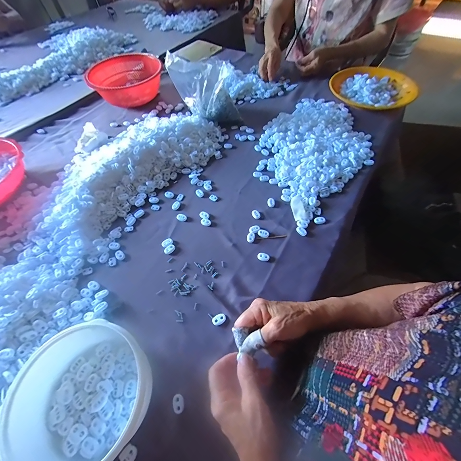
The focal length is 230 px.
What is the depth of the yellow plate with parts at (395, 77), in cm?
73.4
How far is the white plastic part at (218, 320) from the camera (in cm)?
39.3
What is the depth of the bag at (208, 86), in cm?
63.5
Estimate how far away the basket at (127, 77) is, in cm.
78.9
